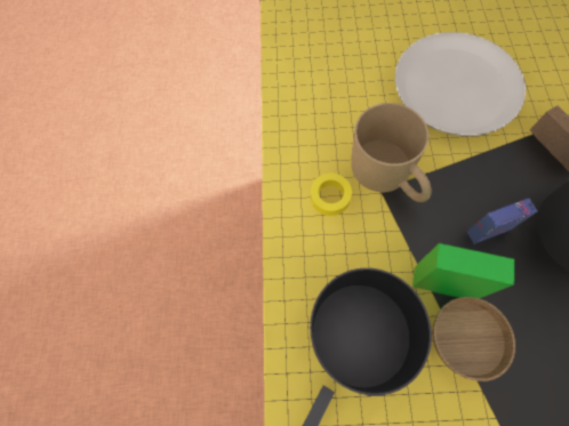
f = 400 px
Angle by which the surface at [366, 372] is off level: 0°
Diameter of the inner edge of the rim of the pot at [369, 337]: 0.107 metres
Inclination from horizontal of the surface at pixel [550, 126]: 90°
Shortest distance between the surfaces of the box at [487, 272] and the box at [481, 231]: 0.043 metres
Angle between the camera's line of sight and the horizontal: 69°
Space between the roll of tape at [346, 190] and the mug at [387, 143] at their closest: 0.015 metres
